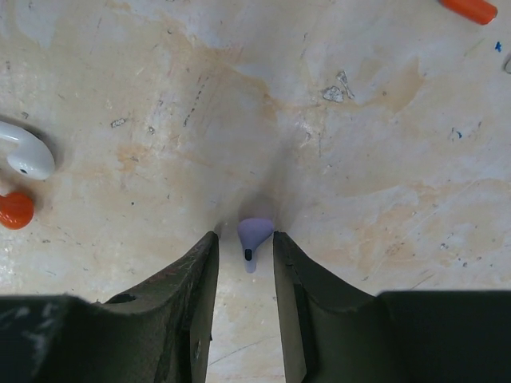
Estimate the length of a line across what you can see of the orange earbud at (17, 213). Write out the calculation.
True size ≈ 1.6 cm
Endpoints: (17, 192), (17, 229)
Size in pixels = 229 - 192 = 37 px
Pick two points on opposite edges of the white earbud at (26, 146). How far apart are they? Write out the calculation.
True size ≈ 1.4 cm
Endpoints: (12, 167), (34, 136)
Size in pixels = sqrt((34 - 12)^2 + (167 - 136)^2) = 38 px
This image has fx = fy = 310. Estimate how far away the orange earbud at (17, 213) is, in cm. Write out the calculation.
Depth = focal length * true size / size in pixels = 310 * 1.6 / 37 = 13.4 cm
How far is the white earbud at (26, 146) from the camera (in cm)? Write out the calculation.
Depth = focal length * true size / size in pixels = 310 * 1.4 / 38 = 11.4 cm
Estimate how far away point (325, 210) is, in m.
0.147
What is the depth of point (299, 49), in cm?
11.4
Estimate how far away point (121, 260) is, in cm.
15.5
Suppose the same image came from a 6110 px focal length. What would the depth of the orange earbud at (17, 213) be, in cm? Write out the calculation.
Depth = focal length * true size / size in pixels = 6110 * 1.6 / 37 = 264.2 cm
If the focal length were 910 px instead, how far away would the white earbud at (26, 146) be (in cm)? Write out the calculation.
Depth = focal length * true size / size in pixels = 910 * 1.4 / 38 = 33.5 cm
